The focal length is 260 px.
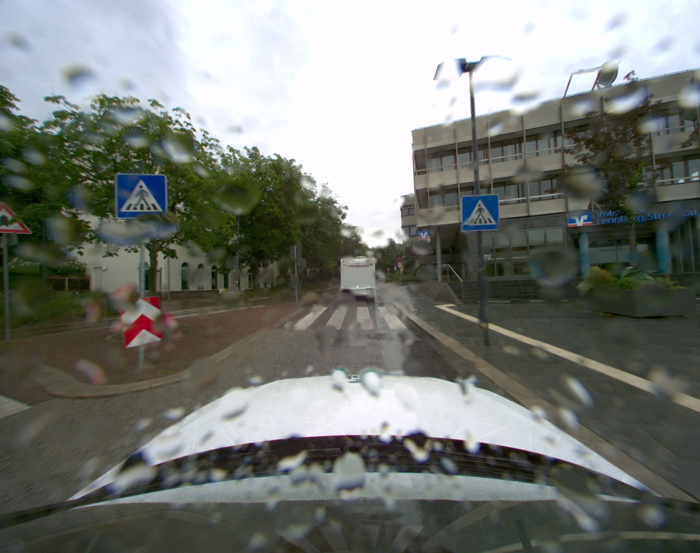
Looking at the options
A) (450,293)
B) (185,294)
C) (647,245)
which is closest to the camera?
(185,294)

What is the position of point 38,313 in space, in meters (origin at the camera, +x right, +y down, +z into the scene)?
(-12.27, 1.42, 10.53)

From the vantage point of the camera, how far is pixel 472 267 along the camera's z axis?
17.8 m

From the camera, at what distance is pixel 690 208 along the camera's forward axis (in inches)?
565

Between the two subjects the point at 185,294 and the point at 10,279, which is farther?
the point at 10,279

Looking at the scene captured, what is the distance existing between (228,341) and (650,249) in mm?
23450

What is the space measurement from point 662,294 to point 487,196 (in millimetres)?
5771

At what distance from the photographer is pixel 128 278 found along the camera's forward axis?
70.9 ft

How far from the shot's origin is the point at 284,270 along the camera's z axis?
38770mm

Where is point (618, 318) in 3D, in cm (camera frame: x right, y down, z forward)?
(712, 110, 689)

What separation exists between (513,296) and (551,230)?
8624 mm

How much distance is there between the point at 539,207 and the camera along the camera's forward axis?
20.0 meters

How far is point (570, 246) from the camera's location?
1622 cm

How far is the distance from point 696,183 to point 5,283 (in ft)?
149

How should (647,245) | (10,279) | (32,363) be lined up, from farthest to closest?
(10,279) > (647,245) > (32,363)

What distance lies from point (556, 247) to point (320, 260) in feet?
81.4

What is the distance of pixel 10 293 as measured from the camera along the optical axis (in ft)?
55.8

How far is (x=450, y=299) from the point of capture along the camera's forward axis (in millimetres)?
12085

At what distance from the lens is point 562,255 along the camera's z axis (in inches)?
639

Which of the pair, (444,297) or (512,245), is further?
(512,245)

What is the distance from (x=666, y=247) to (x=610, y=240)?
334cm

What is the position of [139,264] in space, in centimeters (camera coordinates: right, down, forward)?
(-1695, -98, 2142)
